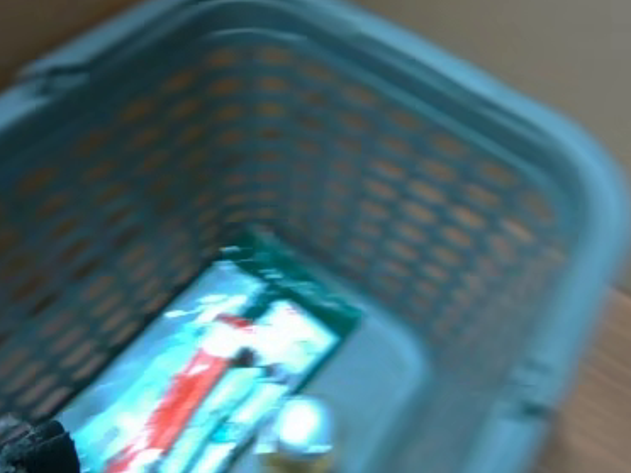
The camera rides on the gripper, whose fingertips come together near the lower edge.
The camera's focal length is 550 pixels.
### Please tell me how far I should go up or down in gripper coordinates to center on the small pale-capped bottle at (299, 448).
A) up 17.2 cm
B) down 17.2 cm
B

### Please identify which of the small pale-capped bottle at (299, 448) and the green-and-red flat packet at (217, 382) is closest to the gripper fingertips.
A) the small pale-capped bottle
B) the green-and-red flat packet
A

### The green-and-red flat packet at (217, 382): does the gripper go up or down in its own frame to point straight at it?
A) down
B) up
A

